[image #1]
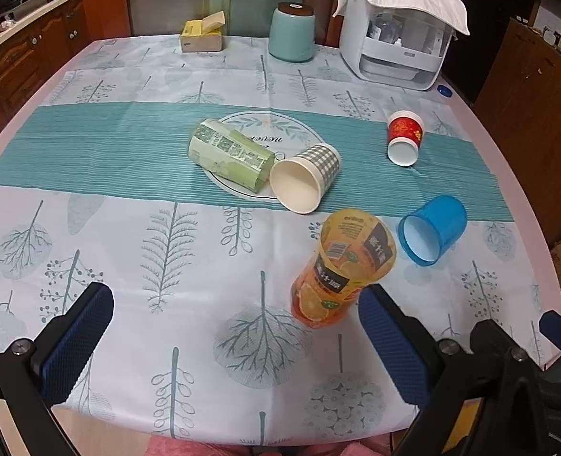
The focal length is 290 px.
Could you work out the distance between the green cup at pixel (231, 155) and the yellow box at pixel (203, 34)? It comes to 0.461 metres.
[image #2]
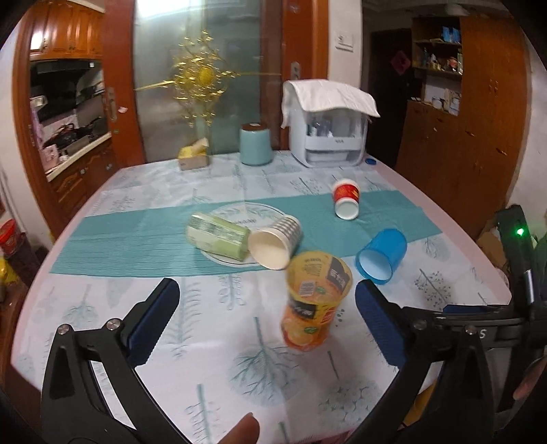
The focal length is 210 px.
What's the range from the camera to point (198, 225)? Close to 0.349 metres.
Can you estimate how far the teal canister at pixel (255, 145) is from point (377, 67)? About 3.408 metres.
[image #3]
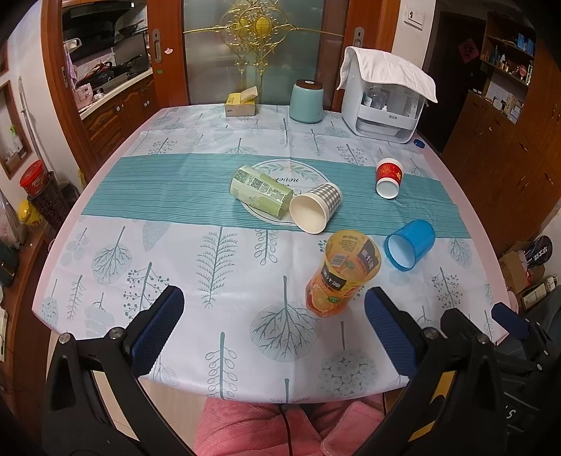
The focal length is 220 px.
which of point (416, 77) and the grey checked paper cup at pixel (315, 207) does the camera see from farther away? The more distant is point (416, 77).
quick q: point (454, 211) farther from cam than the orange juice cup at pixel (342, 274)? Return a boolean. True
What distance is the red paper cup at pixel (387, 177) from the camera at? Looks like 0.426 metres.
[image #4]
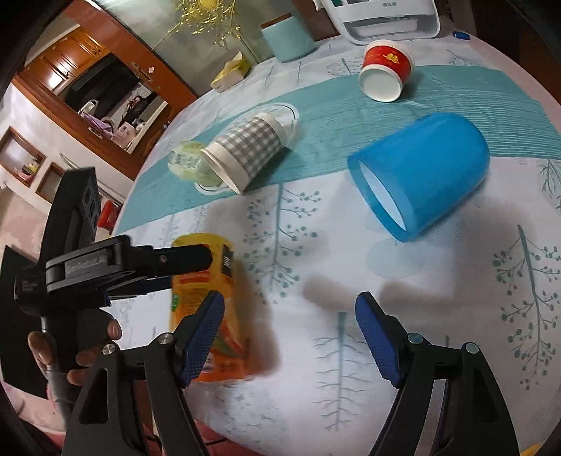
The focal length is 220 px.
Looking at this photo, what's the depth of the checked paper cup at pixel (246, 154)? Close to 0.248 metres.
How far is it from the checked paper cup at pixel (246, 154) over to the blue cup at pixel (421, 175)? It's about 0.201 metres.
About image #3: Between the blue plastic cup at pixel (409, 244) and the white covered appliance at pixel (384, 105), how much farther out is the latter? Roughly 0.251 metres.
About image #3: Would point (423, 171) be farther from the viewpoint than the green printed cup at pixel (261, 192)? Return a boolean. True
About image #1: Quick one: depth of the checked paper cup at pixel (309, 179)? The camera is 0.344 metres from the checked paper cup at pixel (309, 179).
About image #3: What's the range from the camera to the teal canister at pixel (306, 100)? 0.613 metres, roughly.
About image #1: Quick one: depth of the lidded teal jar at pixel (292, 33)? 0.573 metres.
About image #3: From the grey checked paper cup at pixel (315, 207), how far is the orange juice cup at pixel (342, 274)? 0.160 metres or so.
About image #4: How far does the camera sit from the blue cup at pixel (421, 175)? Approximately 0.120 metres.
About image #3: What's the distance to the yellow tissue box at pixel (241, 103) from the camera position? Estimated at 0.649 metres.
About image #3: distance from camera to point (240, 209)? Approximately 0.410 metres.
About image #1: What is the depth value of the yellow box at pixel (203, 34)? The yellow box at pixel (203, 34) sits about 0.583 metres away.
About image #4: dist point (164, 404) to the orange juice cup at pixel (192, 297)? About 0.132 metres, straight-line.
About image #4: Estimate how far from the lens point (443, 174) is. 0.117 metres.
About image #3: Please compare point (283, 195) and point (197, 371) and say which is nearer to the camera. Point (197, 371), it seems.
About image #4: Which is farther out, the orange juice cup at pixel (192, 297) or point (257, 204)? The more distant is point (257, 204).
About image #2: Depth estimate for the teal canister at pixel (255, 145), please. Roughly 0.678 metres.
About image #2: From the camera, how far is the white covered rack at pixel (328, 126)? Around 0.654 metres.
